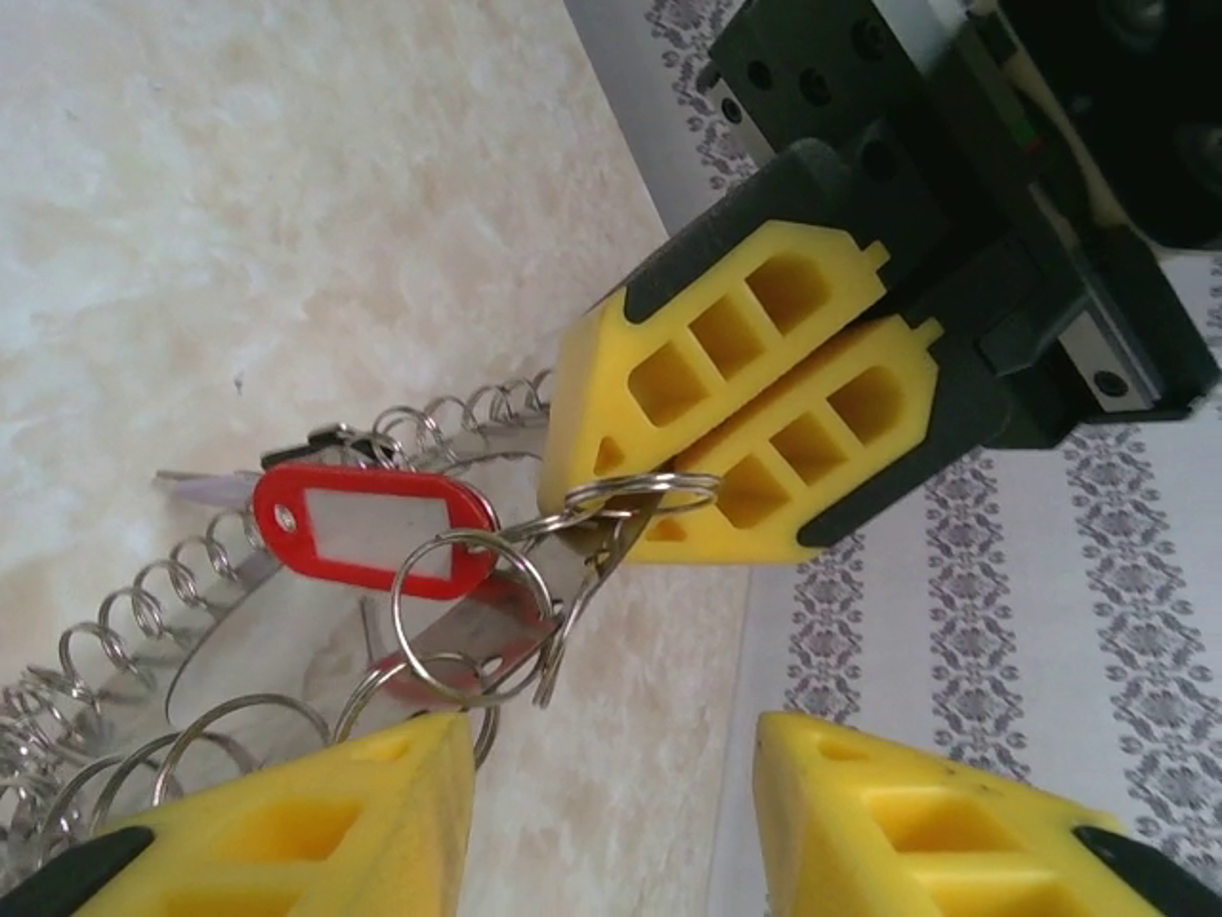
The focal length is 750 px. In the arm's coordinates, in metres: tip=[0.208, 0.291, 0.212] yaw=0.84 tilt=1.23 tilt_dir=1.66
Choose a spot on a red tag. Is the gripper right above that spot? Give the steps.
Red tag: at (337, 524)
Going straight down, the gripper lands: left of the picture
Gap right in the picture ≈ 0.003 m
Gap up in the picture ≈ 0.036 m
Picture right, in the arm's axes = (cos(yaw), sin(yaw)) = (cos(0.84), sin(0.84)) = (0.667, 0.745)
Picture up, in the arm's axes = (-sin(yaw), cos(yaw)) = (-0.745, 0.667)
Move = gap right × picture right + gap up × picture up = 0.003 × (0.667, 0.745) + 0.036 × (-0.745, 0.667) = (-0.025, 0.026) m
Goal = tip + move = (0.208, 0.291) + (-0.025, 0.026) = (0.183, 0.317) m
Distance to move = √((-0.025)² + 0.026²) = 0.036 m
Lined up (within 0.02 m)? 0.036 ≥ 0.02, so no
